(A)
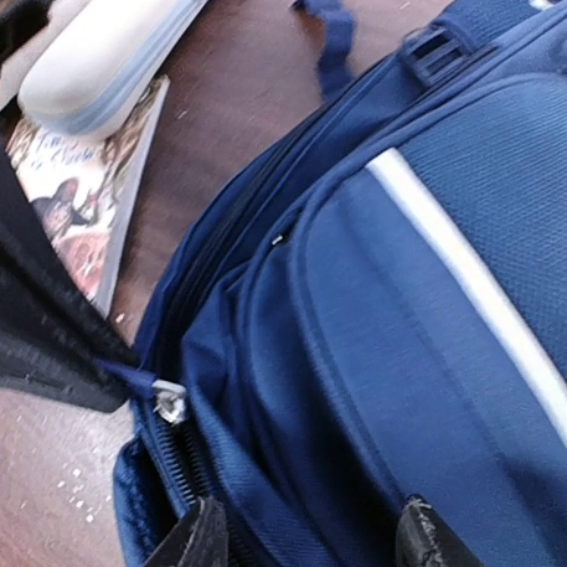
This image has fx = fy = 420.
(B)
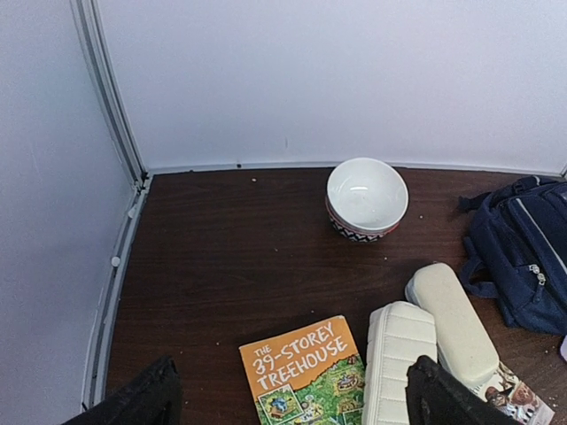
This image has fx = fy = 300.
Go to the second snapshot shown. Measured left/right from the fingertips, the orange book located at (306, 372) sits 0.6 in right.
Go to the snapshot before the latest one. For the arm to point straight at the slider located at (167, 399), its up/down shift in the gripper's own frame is 0.5 in up.
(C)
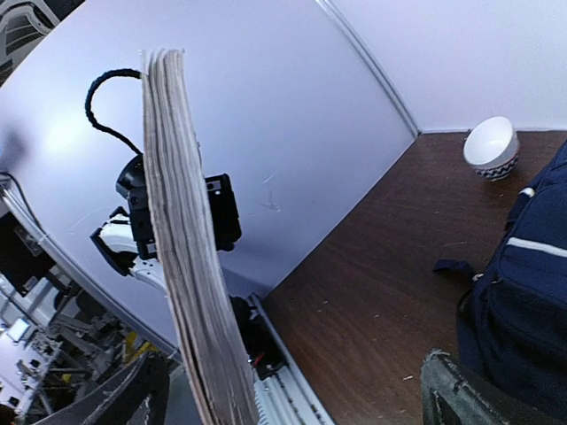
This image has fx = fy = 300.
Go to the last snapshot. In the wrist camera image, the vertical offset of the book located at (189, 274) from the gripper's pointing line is 0.7 in up.
